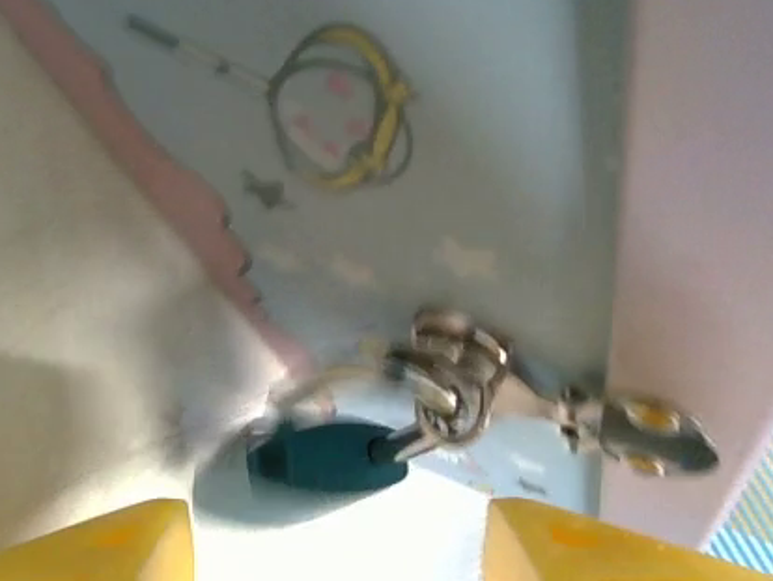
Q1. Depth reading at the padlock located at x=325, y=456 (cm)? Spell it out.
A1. eleven centimetres

